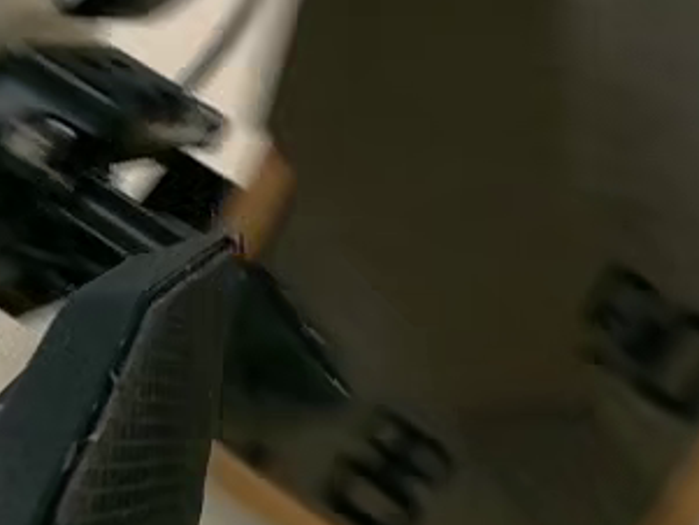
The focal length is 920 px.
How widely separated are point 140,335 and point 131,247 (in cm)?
13.3

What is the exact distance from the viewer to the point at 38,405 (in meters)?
0.070

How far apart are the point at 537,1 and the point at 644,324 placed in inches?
2.79

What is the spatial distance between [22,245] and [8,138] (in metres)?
0.025

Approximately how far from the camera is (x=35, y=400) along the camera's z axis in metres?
0.070

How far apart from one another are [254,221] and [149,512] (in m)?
0.133

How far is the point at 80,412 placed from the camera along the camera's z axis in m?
0.068

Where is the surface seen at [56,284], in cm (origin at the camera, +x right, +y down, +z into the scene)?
(-6.7, 0.5, 22.0)

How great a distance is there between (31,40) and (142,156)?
3.6 cm

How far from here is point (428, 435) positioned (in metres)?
0.214

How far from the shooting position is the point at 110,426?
0.226 feet

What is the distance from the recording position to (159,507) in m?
0.079

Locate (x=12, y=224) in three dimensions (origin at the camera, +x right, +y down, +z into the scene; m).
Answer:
(-0.075, -0.009, 0.213)

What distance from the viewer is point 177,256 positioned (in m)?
0.092

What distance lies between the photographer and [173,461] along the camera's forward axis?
8.2 centimetres

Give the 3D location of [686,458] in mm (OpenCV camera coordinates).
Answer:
(72, 42, 193)

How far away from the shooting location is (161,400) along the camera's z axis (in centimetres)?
7.9
